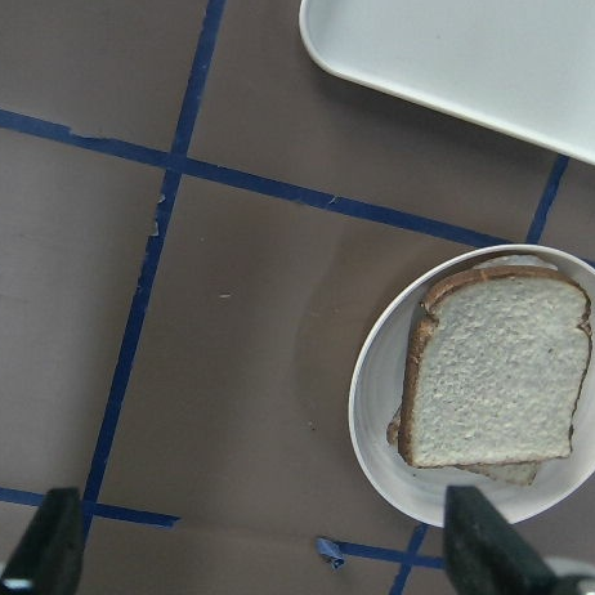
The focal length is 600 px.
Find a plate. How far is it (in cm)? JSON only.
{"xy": [415, 491], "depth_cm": 42.1}
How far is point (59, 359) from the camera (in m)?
0.382
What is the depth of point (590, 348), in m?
0.362
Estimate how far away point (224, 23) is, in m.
0.345
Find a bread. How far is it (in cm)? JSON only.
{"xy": [500, 343], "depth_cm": 36.4}
